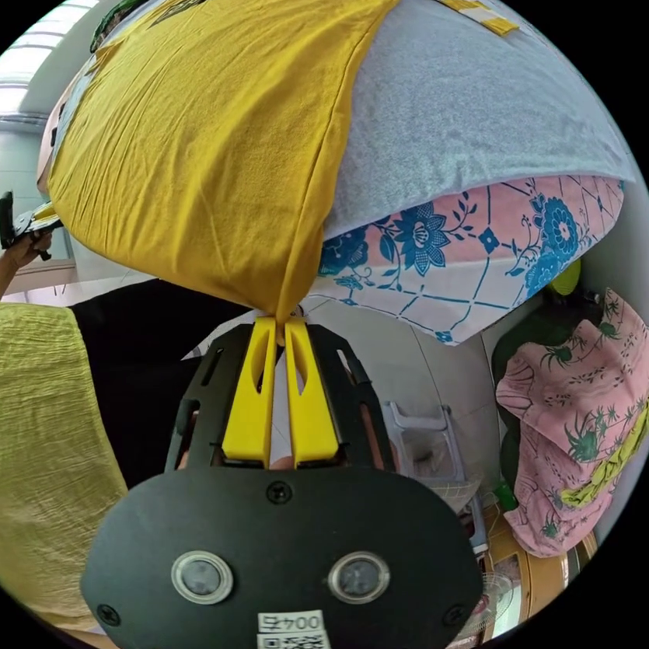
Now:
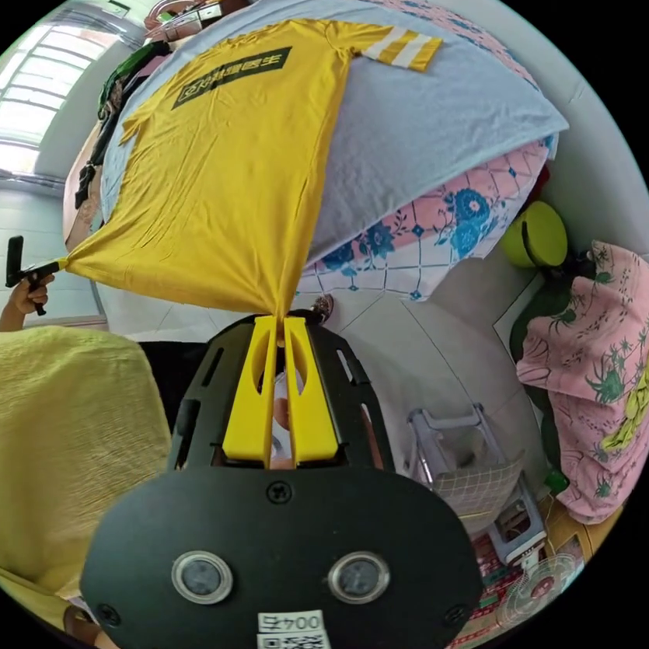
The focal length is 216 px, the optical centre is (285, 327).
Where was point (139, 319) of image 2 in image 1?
[105, 266]
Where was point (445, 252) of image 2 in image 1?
[512, 289]
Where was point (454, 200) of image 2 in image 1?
[541, 211]
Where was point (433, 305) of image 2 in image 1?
hidden
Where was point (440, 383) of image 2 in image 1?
[414, 379]
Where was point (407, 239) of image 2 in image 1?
[469, 251]
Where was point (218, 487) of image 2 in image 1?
on the gripper
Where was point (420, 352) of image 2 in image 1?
[399, 344]
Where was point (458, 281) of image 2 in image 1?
hidden
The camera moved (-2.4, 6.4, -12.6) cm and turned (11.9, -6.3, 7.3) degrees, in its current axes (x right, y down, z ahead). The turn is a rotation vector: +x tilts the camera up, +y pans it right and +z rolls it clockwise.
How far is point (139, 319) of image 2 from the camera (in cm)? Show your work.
Match in image 1: (105, 266)
Lens distortion: too large to triangulate
Depth ≈ 184.6 cm
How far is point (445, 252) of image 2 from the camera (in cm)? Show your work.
Match in image 1: (512, 289)
Lens distortion: too large to triangulate
Depth ≈ 21.9 cm
